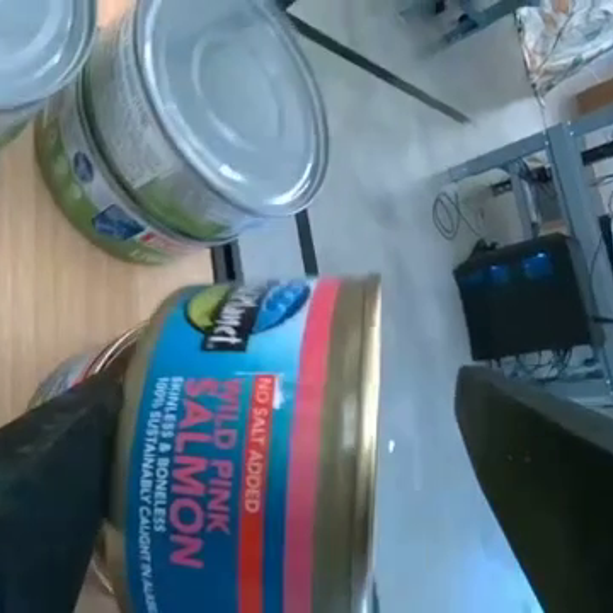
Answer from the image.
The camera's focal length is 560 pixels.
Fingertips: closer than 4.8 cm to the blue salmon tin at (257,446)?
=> Yes.
